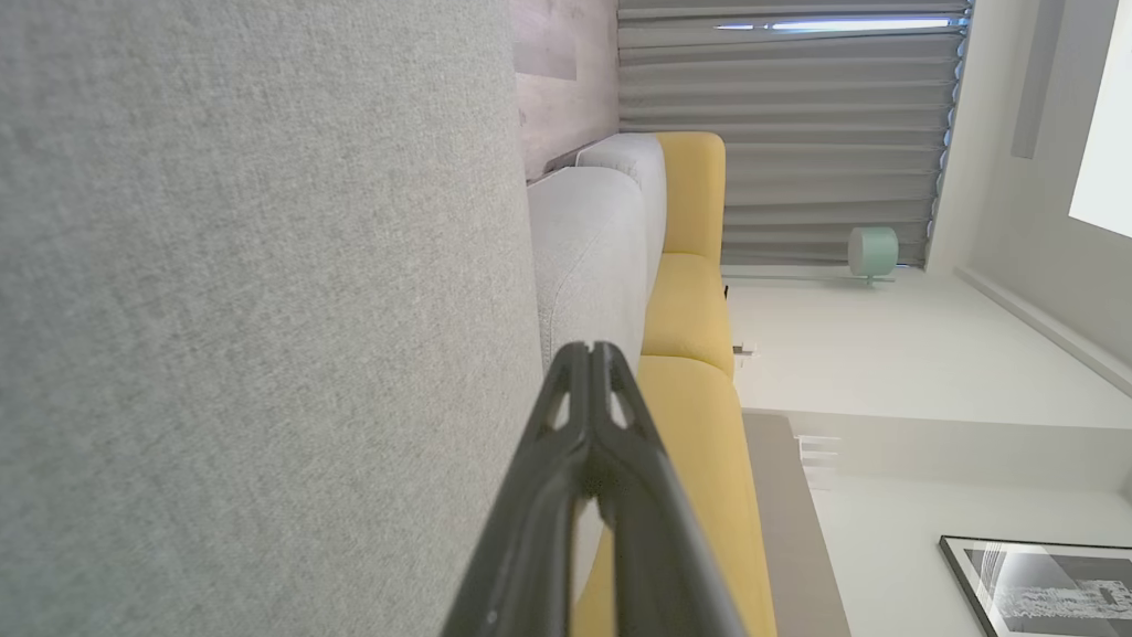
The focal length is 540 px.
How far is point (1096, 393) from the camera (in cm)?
201.0
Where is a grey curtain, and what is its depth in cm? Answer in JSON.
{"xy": [784, 116], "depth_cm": 332.4}
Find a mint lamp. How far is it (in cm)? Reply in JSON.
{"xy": [873, 251], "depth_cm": 302.2}
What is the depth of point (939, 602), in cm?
151.4
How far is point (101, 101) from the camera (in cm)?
10.4
